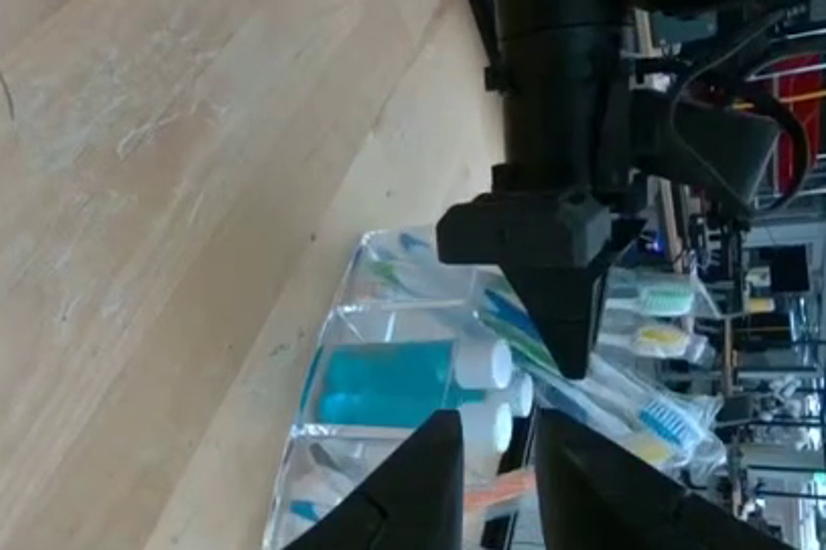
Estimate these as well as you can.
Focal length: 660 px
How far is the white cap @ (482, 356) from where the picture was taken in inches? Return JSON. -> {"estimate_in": 11.5}
